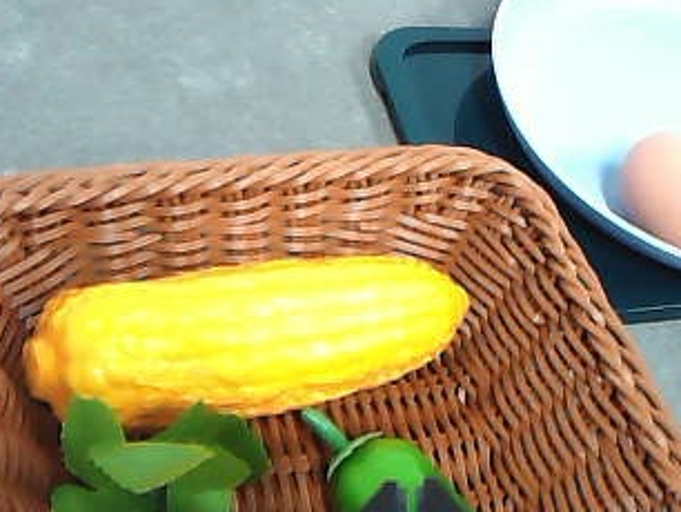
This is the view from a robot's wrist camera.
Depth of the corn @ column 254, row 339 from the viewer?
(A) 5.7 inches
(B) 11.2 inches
(B)

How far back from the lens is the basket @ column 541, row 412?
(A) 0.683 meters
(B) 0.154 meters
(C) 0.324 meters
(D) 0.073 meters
(C)

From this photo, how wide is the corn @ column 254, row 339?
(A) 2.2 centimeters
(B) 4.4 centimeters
(B)

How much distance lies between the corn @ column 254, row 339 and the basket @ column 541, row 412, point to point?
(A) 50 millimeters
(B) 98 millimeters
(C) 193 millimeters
(B)

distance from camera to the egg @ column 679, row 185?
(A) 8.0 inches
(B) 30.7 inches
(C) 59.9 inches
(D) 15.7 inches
(D)

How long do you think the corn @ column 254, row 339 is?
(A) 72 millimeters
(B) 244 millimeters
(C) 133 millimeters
(C)

